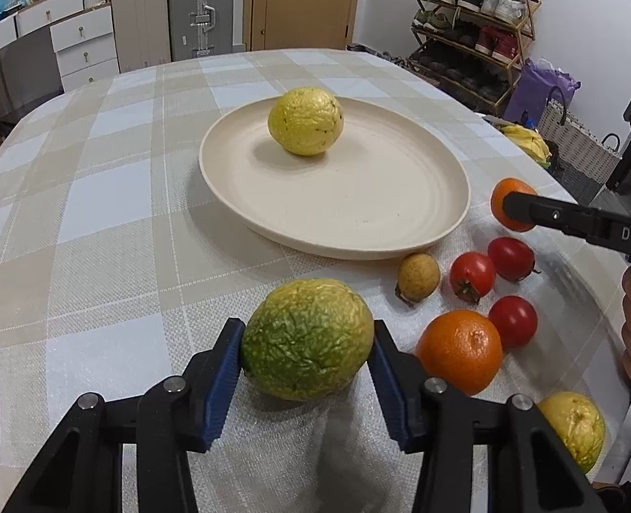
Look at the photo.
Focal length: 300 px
Seen from the camera, the plate at (362, 195) lies at a depth of 20.3 cm.
The camera sees the green-yellow wrinkled fruit at (308, 340) at a depth of 9.3 cm.
The range from the camera to point (554, 295) is 17.4 cm.
